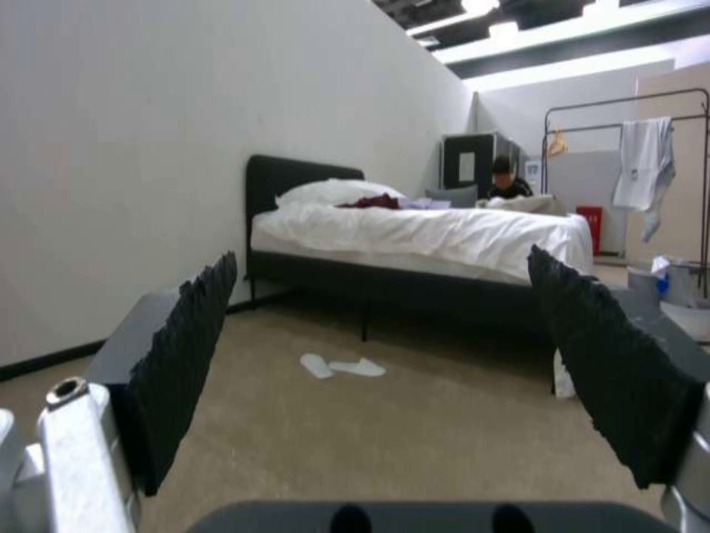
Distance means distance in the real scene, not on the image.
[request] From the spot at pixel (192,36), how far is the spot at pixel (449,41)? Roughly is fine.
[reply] 688 cm
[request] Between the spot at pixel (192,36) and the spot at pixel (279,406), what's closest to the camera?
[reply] The spot at pixel (279,406)
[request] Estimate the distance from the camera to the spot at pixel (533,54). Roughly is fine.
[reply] 684 cm
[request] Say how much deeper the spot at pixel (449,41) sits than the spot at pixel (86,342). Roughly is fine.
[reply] 598 cm
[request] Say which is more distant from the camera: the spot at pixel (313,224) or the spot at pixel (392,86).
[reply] The spot at pixel (392,86)
